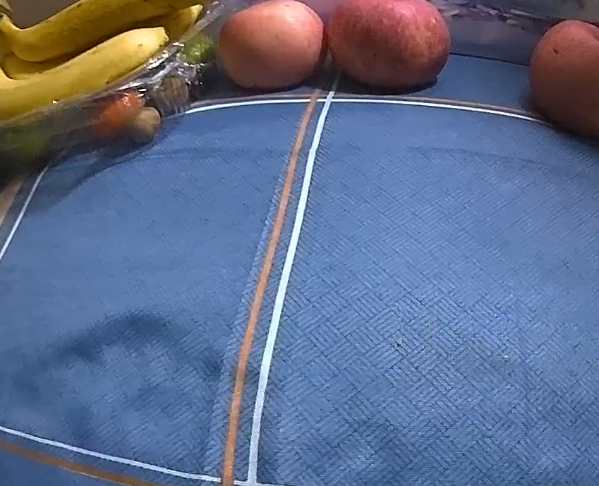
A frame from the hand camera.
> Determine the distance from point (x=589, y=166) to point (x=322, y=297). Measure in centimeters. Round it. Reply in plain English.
About 18 centimeters, straight-line.
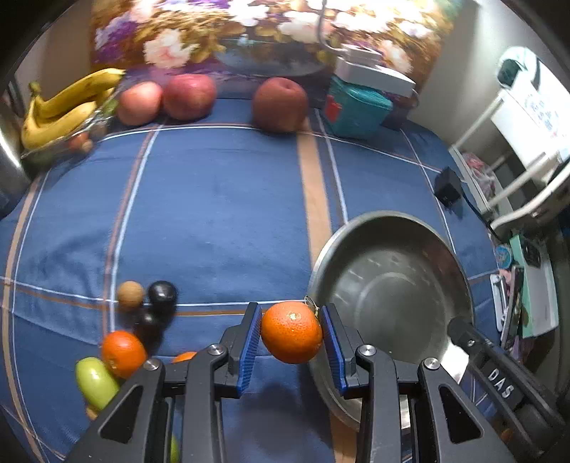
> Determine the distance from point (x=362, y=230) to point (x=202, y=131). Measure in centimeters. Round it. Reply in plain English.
About 23 centimeters, straight-line.
